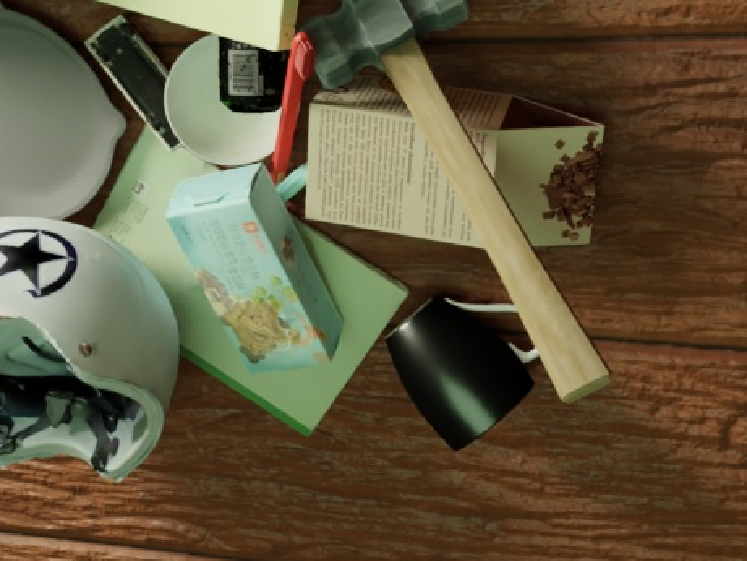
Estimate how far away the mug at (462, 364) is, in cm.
115.8
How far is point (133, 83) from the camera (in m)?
1.16
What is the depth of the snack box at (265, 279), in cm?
116.7
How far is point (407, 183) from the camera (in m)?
1.06
